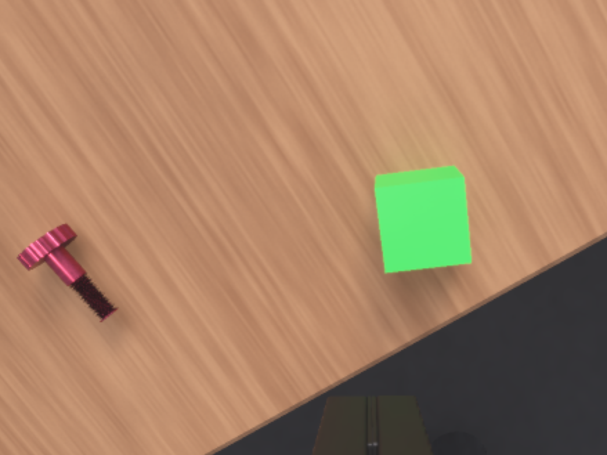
The distance from the camera to the spot at pixel (x=163, y=210) is 16.1 centimeters.
Between the bolt @ (x=65, y=267) and the cube @ (x=423, y=219), the nearer to the camera turns out to be the cube.
In this image, the depth of the spot at pixel (x=387, y=97) is roughly 14.7 centimeters.
In camera coordinates, the spot at pixel (x=245, y=264) has a depth of 16.2 centimeters.
The spot at pixel (x=188, y=320) has a depth from the camera of 16.7 centimeters.
The spot at pixel (x=199, y=233) lies at roughly 16.1 centimeters from the camera.
From the lens, the spot at pixel (x=520, y=275) is about 15.3 centimeters away.
